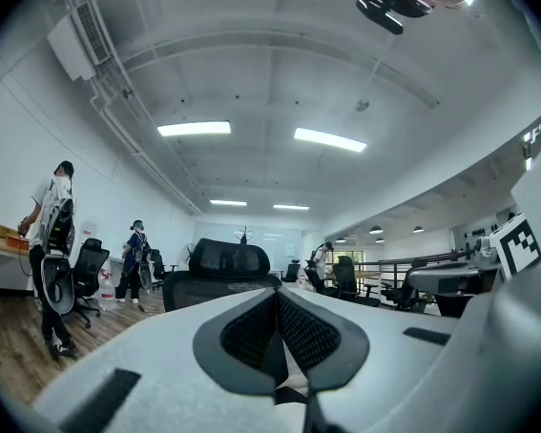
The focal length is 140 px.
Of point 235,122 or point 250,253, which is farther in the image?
point 235,122

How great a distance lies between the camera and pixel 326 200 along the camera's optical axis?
5.799m

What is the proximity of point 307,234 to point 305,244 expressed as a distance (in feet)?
1.410

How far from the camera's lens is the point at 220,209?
5497 millimetres

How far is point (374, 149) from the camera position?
287.1 cm

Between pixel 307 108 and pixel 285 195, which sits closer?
pixel 307 108

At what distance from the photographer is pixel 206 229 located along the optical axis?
5.197 m

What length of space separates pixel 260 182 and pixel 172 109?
3.330 meters

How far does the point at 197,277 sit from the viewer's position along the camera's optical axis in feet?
1.624

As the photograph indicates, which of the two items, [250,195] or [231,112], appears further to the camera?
[250,195]

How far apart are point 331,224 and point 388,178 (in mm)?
2710

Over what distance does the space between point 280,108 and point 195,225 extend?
4876 mm

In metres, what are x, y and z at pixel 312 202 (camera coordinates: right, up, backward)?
(1.750, 0.579, -5.868)

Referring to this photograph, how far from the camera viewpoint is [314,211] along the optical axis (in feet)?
19.183

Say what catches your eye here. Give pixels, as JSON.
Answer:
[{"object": "wall", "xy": [9, 162]}]

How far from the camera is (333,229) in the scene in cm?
499.8

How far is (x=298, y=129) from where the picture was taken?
5.948ft

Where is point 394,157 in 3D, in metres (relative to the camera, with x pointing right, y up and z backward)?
(2.970, 1.409, -2.689)
